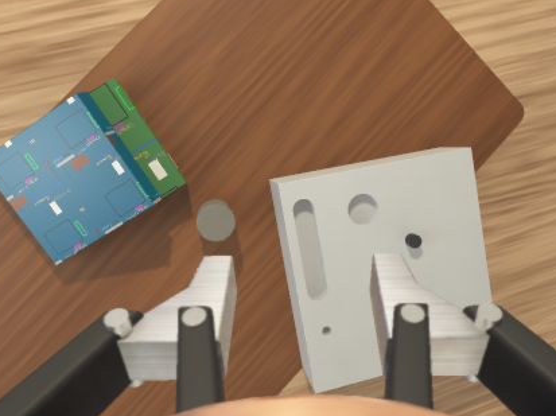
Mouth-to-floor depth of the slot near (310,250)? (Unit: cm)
1
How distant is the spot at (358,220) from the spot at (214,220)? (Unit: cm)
12
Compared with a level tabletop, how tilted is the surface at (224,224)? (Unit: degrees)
0
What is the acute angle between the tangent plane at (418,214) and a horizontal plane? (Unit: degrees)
0
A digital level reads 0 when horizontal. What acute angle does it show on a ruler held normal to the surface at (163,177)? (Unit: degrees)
90
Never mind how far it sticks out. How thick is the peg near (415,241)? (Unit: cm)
1
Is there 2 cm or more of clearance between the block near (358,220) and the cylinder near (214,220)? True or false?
True.
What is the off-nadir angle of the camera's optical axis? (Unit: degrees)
11
